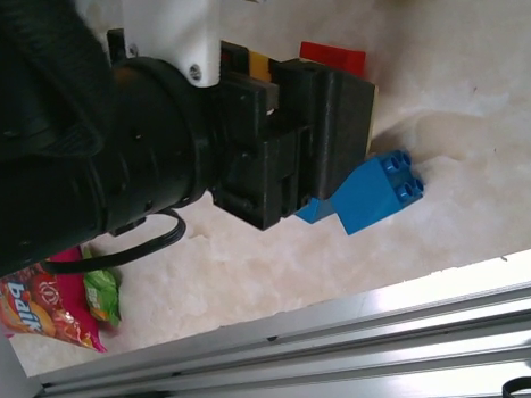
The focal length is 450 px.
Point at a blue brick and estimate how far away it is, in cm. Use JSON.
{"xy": [383, 184], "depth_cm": 23.6}
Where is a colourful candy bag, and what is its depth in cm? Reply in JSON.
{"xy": [34, 300], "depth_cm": 48.7}
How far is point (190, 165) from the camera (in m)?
0.172
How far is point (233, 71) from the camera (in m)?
0.178
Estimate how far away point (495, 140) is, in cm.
22.9
